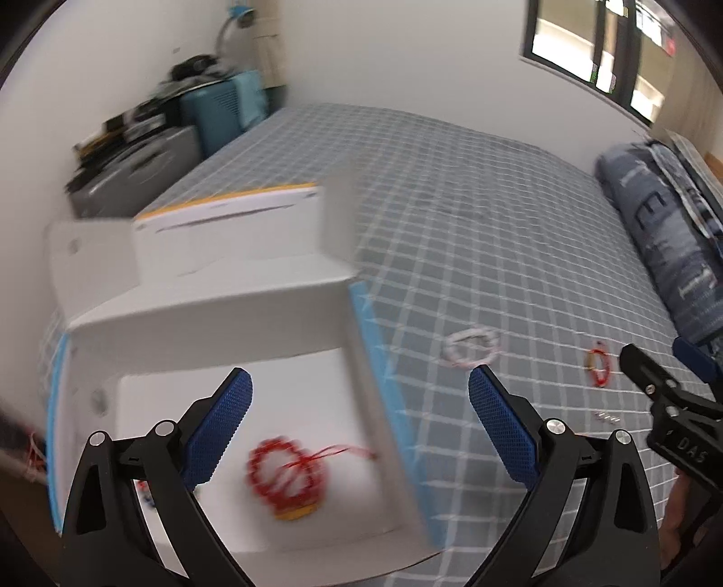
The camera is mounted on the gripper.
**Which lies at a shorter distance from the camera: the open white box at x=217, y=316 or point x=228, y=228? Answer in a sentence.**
That would be the open white box at x=217, y=316.

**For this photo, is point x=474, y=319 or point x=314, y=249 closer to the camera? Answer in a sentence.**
Point x=474, y=319 is in front.

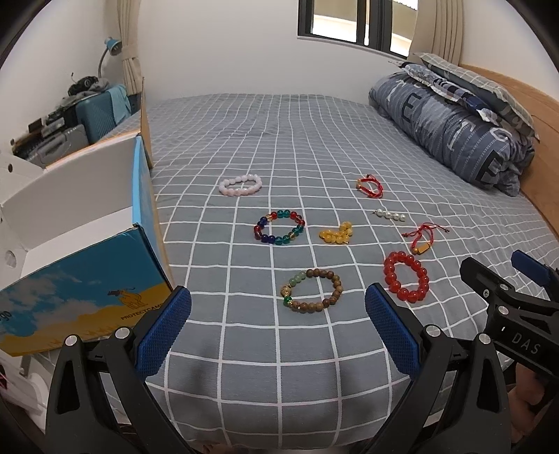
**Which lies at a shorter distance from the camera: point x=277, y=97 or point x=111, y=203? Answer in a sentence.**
That would be point x=111, y=203.

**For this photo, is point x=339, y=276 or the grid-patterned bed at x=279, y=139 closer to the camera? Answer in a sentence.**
Point x=339, y=276 is in front.

